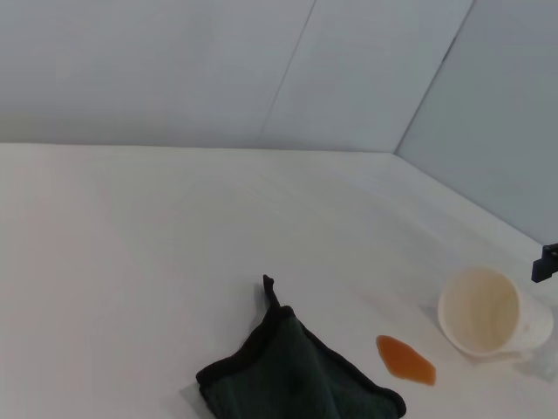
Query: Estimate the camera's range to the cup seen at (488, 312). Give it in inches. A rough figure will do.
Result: 17 inches, roughly.
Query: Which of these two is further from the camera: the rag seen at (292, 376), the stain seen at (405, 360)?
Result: The stain.
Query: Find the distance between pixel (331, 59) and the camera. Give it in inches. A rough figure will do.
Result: 27 inches or so.
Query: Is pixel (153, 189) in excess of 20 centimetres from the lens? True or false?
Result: true
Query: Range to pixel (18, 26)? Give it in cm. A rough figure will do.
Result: I'd say 41 centimetres.
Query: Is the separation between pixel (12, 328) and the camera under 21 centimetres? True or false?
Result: false
